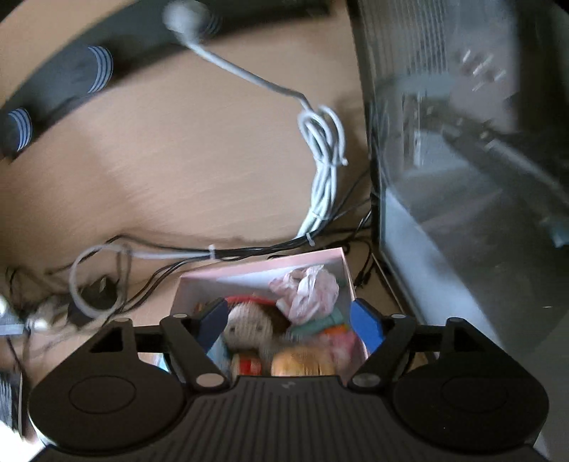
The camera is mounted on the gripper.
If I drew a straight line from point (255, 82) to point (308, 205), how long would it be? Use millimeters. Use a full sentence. As the crow flies, point (255, 82) to point (308, 205) is 196 millimeters.
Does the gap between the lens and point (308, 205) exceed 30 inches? no
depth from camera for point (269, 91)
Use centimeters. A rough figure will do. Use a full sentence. Seen from the camera, point (269, 91) lies at a depth of 26 centimeters.
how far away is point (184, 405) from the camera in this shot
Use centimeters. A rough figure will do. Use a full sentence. The camera sees point (184, 405) at a depth of 5 centimeters.
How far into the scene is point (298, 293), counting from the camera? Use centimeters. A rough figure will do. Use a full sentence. Point (298, 293) sits 25 centimeters from the camera.
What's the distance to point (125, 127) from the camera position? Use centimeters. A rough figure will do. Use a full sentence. Looking through the camera, point (125, 127) is about 26 centimeters away.
